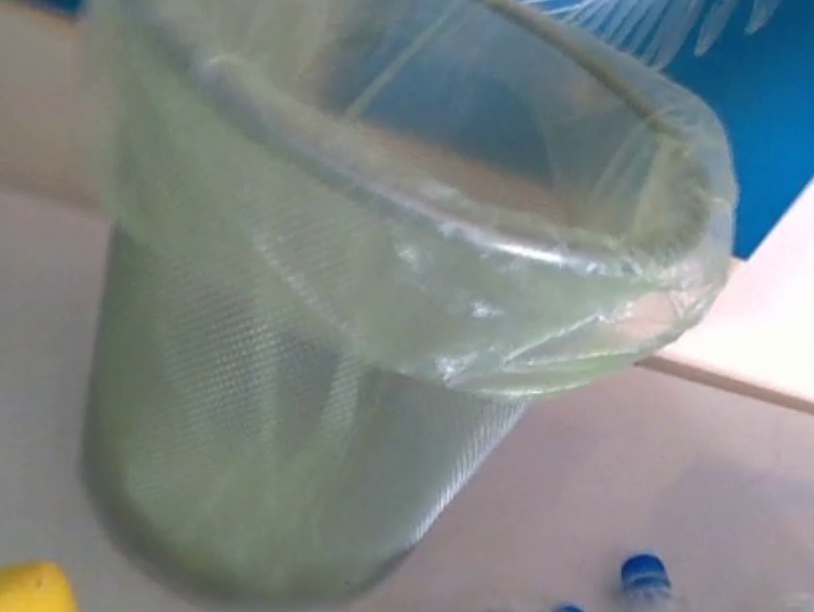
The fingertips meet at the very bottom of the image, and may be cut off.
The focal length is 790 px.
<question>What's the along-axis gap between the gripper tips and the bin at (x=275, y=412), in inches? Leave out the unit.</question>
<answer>7.8</answer>
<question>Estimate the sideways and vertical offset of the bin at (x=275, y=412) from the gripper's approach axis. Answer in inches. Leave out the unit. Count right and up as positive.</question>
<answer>[-3.0, -4.1]</answer>
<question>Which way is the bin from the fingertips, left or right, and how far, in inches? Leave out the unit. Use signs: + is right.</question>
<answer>-3.0</answer>
